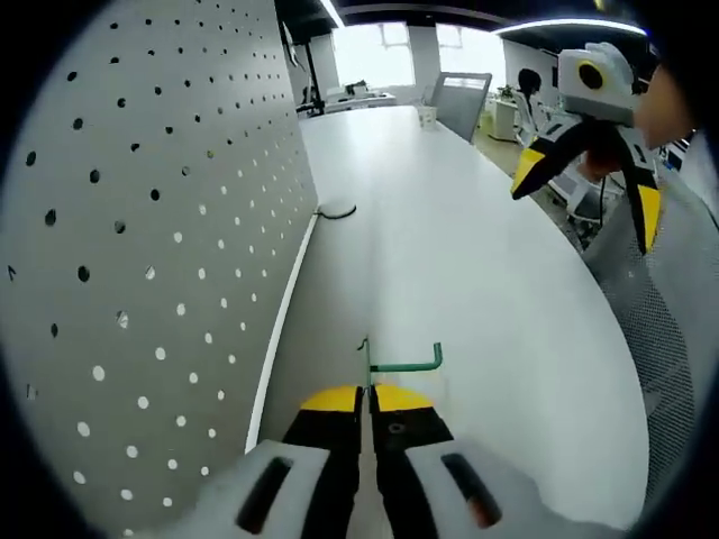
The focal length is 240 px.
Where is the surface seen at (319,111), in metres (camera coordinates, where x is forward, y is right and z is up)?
(1.724, -0.376, 1.437)

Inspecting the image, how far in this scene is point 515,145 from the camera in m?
2.940

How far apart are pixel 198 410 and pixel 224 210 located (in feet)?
0.401

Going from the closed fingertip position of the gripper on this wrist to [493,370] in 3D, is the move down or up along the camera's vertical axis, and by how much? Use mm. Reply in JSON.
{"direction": "down", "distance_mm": 22}

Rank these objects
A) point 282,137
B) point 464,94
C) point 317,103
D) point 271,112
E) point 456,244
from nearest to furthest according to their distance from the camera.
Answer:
point 271,112
point 282,137
point 456,244
point 464,94
point 317,103

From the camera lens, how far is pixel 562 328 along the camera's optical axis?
15.7 cm

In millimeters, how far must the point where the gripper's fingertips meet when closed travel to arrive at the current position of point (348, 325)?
76

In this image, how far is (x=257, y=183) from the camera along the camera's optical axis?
0.174 meters

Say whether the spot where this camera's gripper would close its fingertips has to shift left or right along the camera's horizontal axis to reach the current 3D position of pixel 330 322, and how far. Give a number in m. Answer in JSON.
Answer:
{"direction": "left", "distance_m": 0.025}

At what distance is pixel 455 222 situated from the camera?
0.928 feet

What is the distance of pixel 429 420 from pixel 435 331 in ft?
0.396

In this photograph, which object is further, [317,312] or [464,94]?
[464,94]

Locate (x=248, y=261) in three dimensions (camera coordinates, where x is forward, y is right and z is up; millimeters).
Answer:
(162, -84, 10)

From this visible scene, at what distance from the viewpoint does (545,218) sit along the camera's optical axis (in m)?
0.273

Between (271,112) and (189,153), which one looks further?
(271,112)

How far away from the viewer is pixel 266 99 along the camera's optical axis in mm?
170

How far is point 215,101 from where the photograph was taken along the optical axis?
0.103 meters

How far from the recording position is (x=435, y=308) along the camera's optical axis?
0.654 ft

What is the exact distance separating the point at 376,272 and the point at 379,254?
0.091 feet

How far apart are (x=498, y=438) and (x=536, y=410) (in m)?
0.038

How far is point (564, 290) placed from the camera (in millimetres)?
184

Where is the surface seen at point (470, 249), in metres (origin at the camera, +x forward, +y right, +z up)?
(0.245, 0.120, 0.027)

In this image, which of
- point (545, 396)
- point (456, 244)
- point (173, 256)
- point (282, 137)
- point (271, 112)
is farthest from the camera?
point (456, 244)

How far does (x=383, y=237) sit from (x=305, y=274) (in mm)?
101

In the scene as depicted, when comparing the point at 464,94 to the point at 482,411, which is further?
the point at 464,94

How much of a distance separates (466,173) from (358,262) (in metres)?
0.304

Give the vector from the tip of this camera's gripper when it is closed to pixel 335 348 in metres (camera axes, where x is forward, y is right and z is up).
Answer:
(0.060, -0.019, -0.009)
